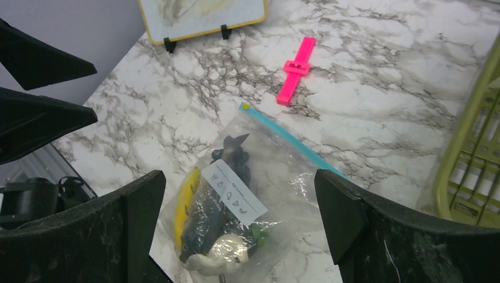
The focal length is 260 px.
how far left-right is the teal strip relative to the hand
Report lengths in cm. Right 3 cm
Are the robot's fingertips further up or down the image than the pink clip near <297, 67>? Down
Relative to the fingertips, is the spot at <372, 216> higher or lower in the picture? Lower
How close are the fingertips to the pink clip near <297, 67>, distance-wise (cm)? 39 cm
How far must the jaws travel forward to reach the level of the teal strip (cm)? 26 cm
